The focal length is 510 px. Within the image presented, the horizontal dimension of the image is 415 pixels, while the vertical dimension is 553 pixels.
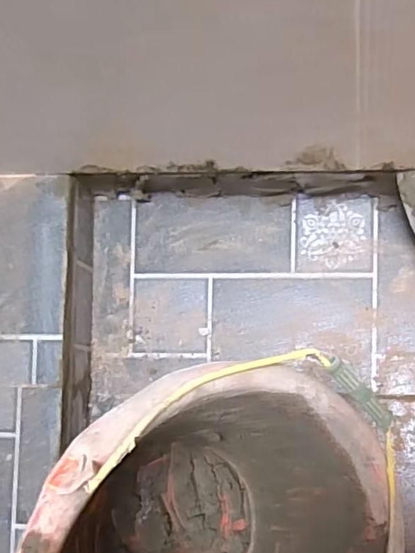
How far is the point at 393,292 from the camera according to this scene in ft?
1.918

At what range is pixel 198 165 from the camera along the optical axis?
1.938ft

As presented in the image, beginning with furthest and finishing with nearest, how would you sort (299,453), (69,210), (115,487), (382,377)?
1. (69,210)
2. (382,377)
3. (115,487)
4. (299,453)

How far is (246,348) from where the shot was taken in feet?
2.039

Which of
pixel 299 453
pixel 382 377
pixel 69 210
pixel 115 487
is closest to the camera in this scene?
pixel 299 453

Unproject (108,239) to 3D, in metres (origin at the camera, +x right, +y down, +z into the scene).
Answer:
(-0.116, -0.036, 0.695)

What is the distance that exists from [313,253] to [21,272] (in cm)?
33.9

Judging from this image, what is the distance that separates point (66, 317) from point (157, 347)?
0.107 metres

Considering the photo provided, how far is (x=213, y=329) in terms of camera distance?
63.2 centimetres

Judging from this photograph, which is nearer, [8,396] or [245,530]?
[245,530]

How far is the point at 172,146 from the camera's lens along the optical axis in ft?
1.947

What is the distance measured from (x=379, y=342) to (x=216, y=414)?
25.3cm

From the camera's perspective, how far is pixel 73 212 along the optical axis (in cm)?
65.6

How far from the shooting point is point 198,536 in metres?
0.500

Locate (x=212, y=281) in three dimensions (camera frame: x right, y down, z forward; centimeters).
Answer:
(1.1, 1.2, 64.9)

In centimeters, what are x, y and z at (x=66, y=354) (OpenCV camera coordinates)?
(-15.5, 9.6, 60.8)

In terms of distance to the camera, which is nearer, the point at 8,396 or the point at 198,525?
the point at 198,525

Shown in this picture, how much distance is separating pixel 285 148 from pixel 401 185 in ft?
0.430

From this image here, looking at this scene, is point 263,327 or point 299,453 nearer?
point 299,453

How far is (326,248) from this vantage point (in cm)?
62.1

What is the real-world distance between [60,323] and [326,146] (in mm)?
346

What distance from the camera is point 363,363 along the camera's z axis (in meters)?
0.575

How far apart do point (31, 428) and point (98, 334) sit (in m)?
0.139
